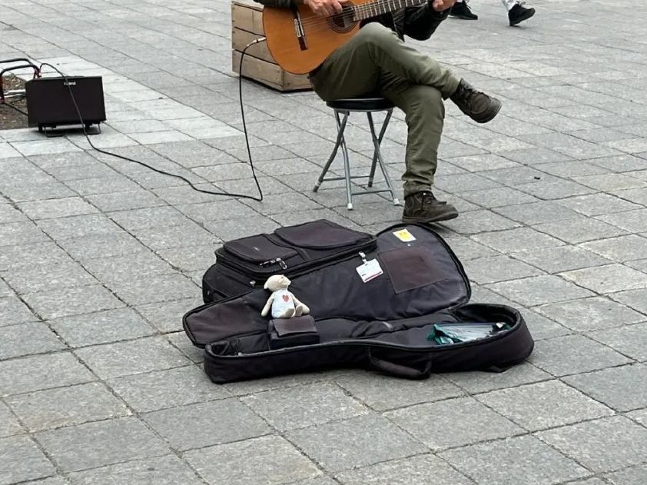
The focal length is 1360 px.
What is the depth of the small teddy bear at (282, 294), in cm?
455.5
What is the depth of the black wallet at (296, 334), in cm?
446.1
